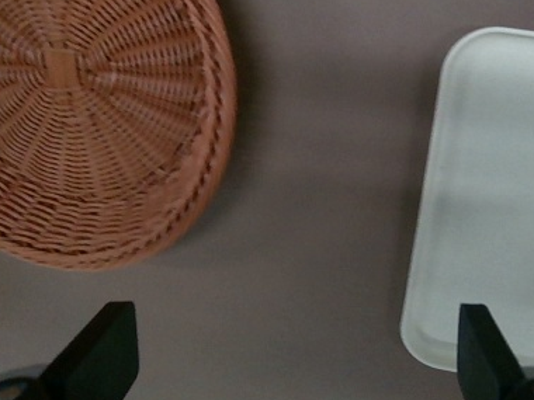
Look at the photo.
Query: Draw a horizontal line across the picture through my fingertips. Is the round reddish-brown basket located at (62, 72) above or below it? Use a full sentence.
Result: In the picture, the round reddish-brown basket located at (62, 72) is above the fingertips.
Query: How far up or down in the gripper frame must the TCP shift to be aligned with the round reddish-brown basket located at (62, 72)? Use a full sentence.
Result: In the wrist view, the vertical jog that puts the tool tip in line with the round reddish-brown basket is 2 inches up.
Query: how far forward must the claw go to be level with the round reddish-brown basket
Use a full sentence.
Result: The approach-axis offset between the TCP and the round reddish-brown basket is 10 inches.
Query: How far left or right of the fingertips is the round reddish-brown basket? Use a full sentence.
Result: The left/right displacement of the round reddish-brown basket relative to the tool tip is 8 inches left.
